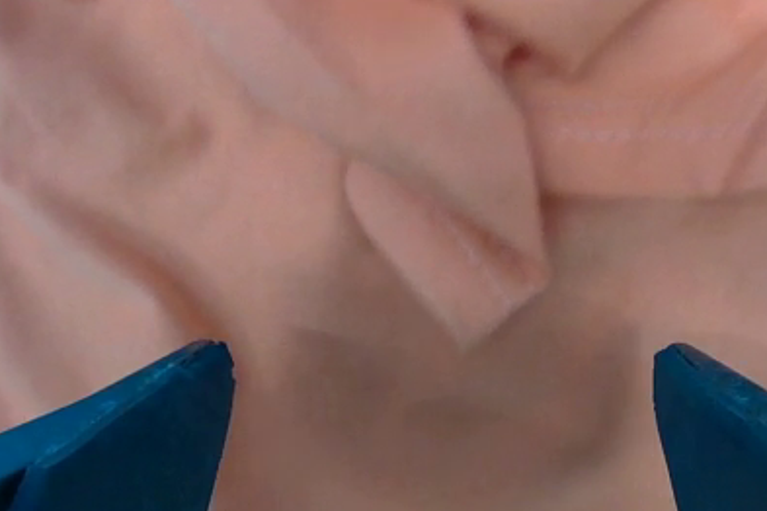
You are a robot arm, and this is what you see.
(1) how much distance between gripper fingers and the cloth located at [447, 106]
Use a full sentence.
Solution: The cloth sits 49 mm from the gripper's fingertips.
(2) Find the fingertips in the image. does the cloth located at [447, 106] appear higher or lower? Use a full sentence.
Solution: In the image, the cloth located at [447, 106] appears higher than the fingertips.
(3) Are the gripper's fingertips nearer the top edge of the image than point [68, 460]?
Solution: Yes.
